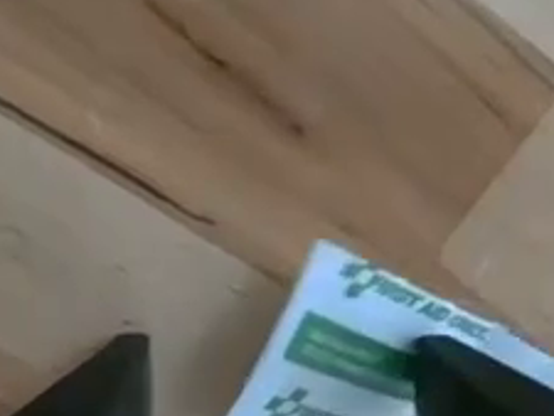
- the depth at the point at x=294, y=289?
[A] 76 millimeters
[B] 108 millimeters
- [B]
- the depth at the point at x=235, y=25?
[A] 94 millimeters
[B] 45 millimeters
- [A]
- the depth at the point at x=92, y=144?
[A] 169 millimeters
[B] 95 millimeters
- [B]
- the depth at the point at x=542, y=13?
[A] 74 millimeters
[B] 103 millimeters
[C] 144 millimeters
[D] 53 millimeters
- [B]
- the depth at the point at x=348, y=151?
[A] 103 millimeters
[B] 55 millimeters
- [A]
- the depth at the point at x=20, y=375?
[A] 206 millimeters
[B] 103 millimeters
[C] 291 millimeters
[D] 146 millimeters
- [B]
